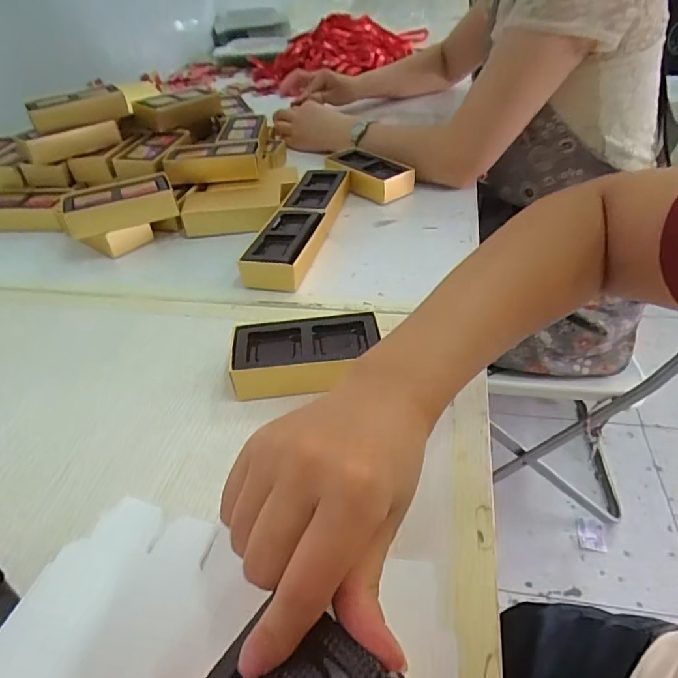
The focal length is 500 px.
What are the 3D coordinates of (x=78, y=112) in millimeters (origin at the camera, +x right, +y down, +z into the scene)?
(-336, -292, 647)

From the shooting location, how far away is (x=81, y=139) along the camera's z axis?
650mm

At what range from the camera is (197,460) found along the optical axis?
350 millimetres

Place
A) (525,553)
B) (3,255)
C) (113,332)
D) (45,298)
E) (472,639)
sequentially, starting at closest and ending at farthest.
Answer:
1. (472,639)
2. (113,332)
3. (45,298)
4. (3,255)
5. (525,553)

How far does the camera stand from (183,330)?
453 mm

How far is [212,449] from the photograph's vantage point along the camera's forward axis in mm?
356

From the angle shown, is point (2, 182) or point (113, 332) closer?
point (113, 332)

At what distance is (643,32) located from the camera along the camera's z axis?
55.7cm

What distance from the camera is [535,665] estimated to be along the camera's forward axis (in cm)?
38.5

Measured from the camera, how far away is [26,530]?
0.313m

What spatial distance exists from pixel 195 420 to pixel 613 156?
61.6 cm

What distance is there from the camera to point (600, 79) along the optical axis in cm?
58.4

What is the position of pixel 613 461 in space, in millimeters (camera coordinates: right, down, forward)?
(633, 282, 1157)

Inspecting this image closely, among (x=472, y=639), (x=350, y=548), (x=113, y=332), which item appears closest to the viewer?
(x=350, y=548)

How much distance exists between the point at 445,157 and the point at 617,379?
43.2 cm

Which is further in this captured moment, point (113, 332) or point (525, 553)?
point (525, 553)

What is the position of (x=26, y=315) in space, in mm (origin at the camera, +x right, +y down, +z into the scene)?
(-304, -23, 489)

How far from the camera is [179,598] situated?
0.240 meters

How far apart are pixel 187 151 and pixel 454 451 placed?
0.523 metres

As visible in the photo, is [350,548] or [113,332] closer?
[350,548]

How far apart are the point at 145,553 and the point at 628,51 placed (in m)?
0.679

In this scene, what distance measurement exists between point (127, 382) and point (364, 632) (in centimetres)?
30.7

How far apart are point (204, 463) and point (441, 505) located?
0.528ft
